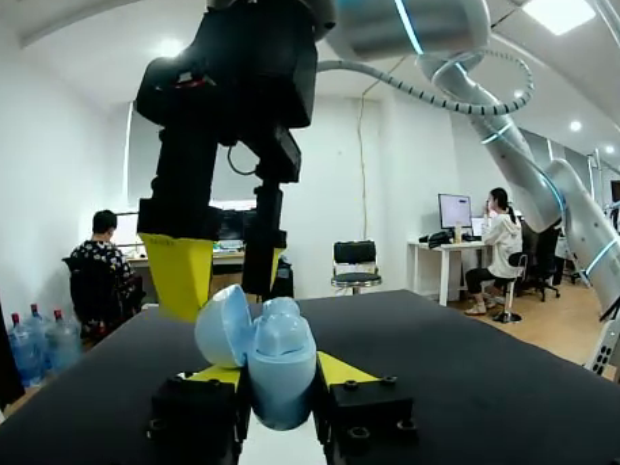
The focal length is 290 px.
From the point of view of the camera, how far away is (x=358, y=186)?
9.878 ft

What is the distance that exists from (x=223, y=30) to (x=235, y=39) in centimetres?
1.5

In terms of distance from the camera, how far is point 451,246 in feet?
7.204

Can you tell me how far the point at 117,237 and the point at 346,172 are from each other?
251.2 centimetres

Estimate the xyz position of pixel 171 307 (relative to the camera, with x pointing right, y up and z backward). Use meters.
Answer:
(-0.058, -0.031, -0.107)

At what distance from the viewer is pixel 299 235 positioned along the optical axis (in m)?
2.885

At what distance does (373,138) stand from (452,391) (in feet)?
10.245

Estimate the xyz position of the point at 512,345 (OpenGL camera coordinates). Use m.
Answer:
(0.306, -0.159, -0.322)

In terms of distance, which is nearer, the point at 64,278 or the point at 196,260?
the point at 196,260

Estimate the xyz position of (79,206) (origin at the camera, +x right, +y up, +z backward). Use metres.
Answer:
(-2.209, 0.286, -2.096)

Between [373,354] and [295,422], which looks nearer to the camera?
[295,422]

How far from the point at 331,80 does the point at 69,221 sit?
9.655 ft

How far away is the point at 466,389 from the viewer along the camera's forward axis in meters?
0.245

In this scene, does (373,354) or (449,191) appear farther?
(449,191)

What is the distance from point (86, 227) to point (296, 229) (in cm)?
218.1

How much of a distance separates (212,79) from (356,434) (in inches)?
6.26

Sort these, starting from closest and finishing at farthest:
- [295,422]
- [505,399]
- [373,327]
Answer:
[295,422] < [505,399] < [373,327]

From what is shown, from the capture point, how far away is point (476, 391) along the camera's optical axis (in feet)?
0.778

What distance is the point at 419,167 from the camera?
2.828 meters

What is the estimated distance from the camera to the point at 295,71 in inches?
5.17

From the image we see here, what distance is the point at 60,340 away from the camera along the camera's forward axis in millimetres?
1173

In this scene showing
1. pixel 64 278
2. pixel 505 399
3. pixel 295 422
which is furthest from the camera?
pixel 64 278

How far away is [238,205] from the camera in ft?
9.164
